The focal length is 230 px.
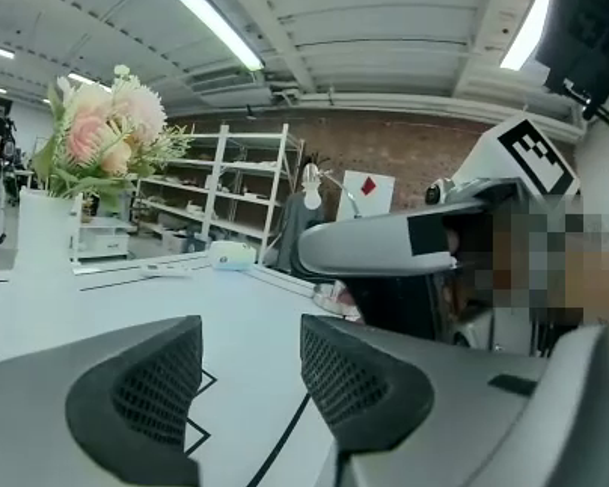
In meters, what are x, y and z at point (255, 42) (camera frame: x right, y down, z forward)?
(-0.463, -2.350, 2.009)

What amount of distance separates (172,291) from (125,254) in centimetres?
246.8

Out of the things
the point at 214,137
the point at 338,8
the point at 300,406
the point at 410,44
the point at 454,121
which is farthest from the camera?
the point at 214,137

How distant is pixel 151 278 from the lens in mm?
471

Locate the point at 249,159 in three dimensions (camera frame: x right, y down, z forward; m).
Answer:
(-0.848, -1.345, 3.377)

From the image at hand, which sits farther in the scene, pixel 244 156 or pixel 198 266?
pixel 244 156

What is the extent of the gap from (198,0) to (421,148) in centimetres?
287.8

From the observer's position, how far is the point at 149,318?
1.088ft

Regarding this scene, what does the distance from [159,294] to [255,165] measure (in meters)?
2.576

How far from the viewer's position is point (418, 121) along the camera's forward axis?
2636 millimetres

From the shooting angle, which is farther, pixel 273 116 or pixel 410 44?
pixel 273 116

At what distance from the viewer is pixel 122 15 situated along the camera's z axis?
1.241 m

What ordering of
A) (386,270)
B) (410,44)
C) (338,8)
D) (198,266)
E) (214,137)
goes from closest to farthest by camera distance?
(386,270), (198,266), (338,8), (410,44), (214,137)

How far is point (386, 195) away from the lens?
7.584ft

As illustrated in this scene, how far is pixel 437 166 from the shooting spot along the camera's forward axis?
104.29 inches

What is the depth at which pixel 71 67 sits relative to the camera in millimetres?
1929

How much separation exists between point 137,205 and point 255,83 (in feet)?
10.220

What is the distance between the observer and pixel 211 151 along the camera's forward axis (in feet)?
11.400

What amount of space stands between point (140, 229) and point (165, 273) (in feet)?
12.878

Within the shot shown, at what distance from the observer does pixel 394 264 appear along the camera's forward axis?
0.391 ft

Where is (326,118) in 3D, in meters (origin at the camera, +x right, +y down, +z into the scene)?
(0.374, -1.755, 2.976)

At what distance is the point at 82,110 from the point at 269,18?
8.019 feet

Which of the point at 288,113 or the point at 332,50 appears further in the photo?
the point at 288,113
